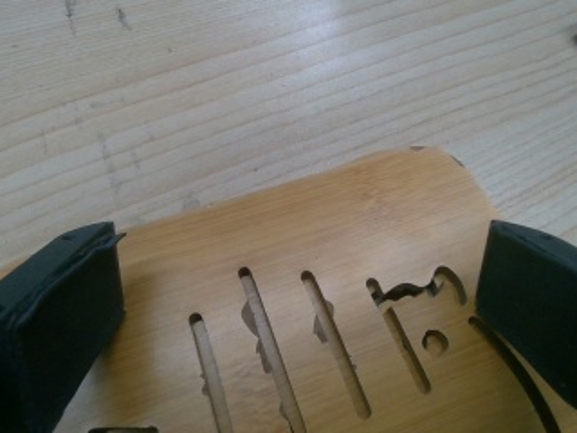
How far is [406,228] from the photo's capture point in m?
0.111

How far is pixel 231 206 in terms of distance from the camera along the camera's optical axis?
11.2 cm

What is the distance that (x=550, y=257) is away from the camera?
0.238ft

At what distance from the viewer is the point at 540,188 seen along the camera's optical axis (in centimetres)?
13.1

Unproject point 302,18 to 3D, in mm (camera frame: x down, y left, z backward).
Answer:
(-84, -5, -167)

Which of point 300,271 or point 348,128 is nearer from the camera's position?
point 300,271

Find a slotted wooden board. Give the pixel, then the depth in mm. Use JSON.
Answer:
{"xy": [345, 237], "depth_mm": 109}

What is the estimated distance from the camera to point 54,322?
6.2 cm

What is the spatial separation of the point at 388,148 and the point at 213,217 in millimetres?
65

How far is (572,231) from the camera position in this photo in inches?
4.89

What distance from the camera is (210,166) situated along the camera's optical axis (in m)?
0.128

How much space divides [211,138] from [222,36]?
0.175 feet

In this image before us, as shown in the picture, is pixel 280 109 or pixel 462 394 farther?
pixel 280 109

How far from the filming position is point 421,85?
0.496 feet

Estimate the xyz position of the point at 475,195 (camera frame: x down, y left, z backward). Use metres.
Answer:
(-0.006, -0.054, -0.118)

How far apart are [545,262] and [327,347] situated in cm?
4.8

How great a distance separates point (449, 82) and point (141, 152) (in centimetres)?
11.7
